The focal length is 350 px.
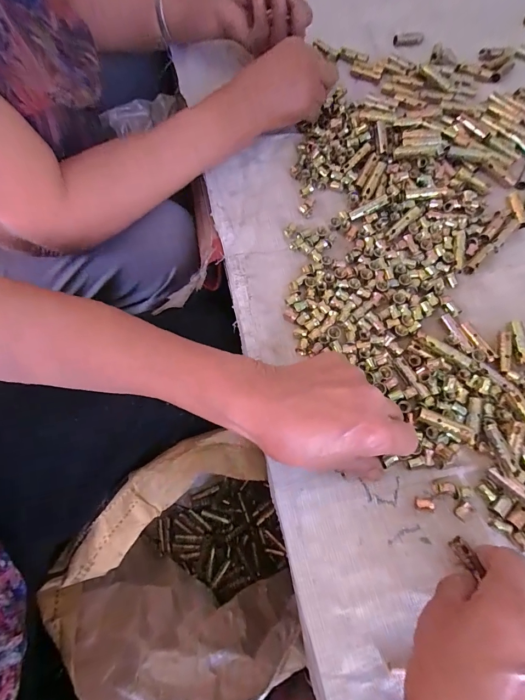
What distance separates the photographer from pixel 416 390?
0.303 m

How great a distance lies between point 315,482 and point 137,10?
0.671m

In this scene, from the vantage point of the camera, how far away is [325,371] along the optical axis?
9.74 inches

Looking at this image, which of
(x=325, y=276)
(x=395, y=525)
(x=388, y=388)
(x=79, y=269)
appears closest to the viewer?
(x=395, y=525)

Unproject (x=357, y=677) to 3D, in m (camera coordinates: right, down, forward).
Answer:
(0.061, 0.211, 0.232)

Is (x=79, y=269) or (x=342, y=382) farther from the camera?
(x=79, y=269)

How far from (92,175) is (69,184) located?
0.080 feet

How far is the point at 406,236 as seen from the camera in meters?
0.362

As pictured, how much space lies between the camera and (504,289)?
34.4 cm

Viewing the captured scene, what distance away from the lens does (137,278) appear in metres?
0.395

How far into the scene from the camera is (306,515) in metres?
0.271

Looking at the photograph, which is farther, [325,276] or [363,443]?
[325,276]

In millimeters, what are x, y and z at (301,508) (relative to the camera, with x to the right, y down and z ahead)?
(30, 123, 272)

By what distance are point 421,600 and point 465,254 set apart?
310 millimetres

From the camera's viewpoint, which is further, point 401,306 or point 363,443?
point 401,306

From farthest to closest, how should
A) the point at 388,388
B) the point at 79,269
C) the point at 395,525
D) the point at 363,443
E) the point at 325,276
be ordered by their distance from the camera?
the point at 79,269, the point at 325,276, the point at 388,388, the point at 395,525, the point at 363,443

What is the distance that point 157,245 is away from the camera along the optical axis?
0.369 meters

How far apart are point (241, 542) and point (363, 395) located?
352 mm

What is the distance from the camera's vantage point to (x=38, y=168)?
272mm

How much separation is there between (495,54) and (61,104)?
54.4 cm

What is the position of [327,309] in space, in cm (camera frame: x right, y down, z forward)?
(6.2, -3.9, 33.3)

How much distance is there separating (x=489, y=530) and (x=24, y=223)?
452 mm

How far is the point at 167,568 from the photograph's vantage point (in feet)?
1.647
